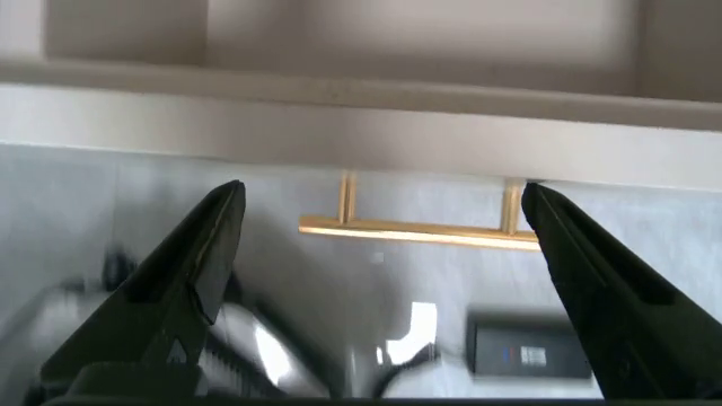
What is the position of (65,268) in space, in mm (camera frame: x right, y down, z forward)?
(-571, 133, 698)

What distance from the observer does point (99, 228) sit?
69.0cm

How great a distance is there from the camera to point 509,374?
2.150ft

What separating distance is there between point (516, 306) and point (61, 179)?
893mm

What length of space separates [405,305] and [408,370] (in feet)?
0.408

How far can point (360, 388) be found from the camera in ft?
2.221

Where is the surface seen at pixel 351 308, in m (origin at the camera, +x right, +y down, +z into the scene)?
(-0.017, 0.199, 0.673)

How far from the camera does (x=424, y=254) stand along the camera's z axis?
25.49 inches

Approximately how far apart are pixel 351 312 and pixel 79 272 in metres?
0.534

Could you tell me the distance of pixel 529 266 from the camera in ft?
2.148

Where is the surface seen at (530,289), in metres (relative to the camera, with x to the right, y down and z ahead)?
(0.304, 0.159, 0.651)

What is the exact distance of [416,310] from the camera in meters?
0.655

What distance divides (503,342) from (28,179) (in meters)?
0.955

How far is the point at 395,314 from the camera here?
65.6 cm

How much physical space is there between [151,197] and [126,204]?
0.158ft

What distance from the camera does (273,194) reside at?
66.5cm

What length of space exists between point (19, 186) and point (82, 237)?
0.558 ft

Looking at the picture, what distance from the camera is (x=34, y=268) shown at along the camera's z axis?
698 millimetres
